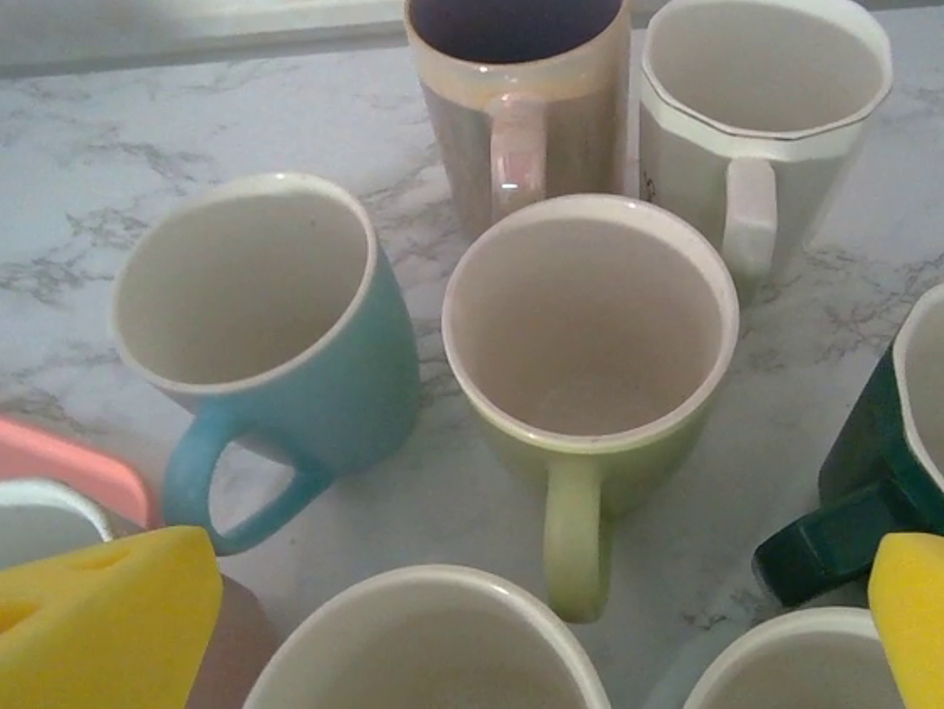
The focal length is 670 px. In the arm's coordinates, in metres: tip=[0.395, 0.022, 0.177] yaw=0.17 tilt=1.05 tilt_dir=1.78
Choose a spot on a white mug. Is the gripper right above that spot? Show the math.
White mug: at (765, 70)
Going straight down, the gripper lands at: (567, 640)
Gap right in the image: about 0.078 m
Gap up in the image: about 0.193 m
Image right, in the arm's axes = (cos(yaw), sin(yaw)) = (cos(0.17), sin(0.17)) = (0.986, 0.169)
Image up, in the arm's axes = (-sin(yaw), cos(yaw)) = (-0.169, 0.986)
Move = gap right * image right + gap up * image up = 0.078 * (0.986, 0.169) + 0.193 * (-0.169, 0.986) = (0.044, 0.203) m
New position = tip + move = (0.395, 0.022) + (0.044, 0.203) = (0.439, 0.225) m
Length of the move = sqrt(0.044^2 + 0.203^2) = 0.208 m
Lined up (within 0.02 m)? 0.208 >= 0.02, so no
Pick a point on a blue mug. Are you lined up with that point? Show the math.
Blue mug: at (261, 312)
Going straight down, the gripper lands at: (567, 640)
Gap right in the image: about -0.111 m
Gap up in the image: about 0.115 m
Image right, in the arm's axes = (cos(yaw), sin(yaw)) = (cos(0.17), sin(0.17)) = (0.986, 0.169)
Image up, in the arm's axes = (-sin(yaw), cos(yaw)) = (-0.169, 0.986)
Move = gap right * image right + gap up * image up = -0.111 * (0.986, 0.169) + 0.115 * (-0.169, 0.986) = (-0.129, 0.095) m
New position = tip + move = (0.395, 0.022) + (-0.129, 0.095) = (0.266, 0.117) m
Length of the move = sqrt((-0.129)^2 + 0.095^2) = 0.160 m
Lined up (within 0.02 m)? 0.160 >= 0.02, so no
